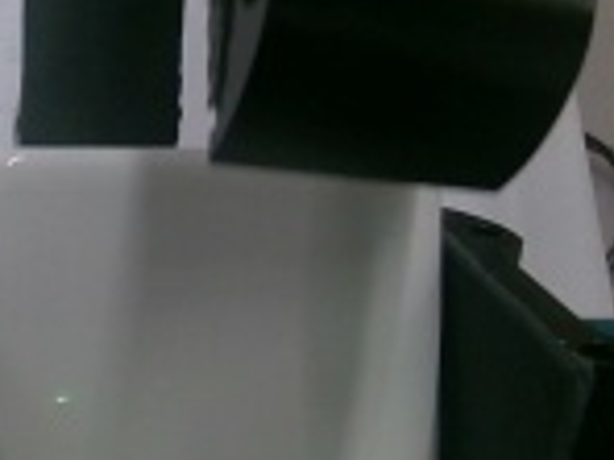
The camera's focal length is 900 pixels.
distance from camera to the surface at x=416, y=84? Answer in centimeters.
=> about 8.1 cm
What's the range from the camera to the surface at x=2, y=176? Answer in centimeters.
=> about 9.0 cm
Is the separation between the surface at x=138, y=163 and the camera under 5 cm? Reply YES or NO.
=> NO
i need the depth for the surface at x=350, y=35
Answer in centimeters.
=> about 7.7 cm
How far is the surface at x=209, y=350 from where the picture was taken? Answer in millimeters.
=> about 92 mm
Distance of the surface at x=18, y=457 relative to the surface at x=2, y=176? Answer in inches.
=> about 1.2 in
